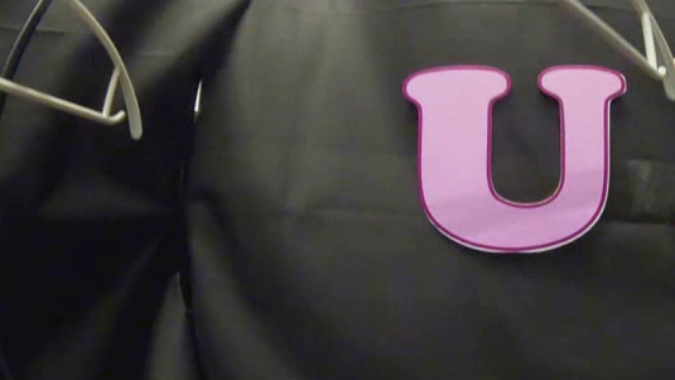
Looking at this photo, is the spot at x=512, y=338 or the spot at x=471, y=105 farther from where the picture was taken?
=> The spot at x=471, y=105 is further.
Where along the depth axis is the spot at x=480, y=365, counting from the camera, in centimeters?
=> Depth: 43.1 cm.
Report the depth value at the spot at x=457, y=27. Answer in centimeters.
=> Somewhere near 51.7 cm.
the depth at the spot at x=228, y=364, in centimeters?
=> The camera is 50.7 cm from the spot at x=228, y=364.
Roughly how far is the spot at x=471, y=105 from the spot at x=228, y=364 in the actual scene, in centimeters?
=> 51.5 cm or so.
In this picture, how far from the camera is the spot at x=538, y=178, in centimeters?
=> The spot at x=538, y=178 sits about 46.3 cm away.
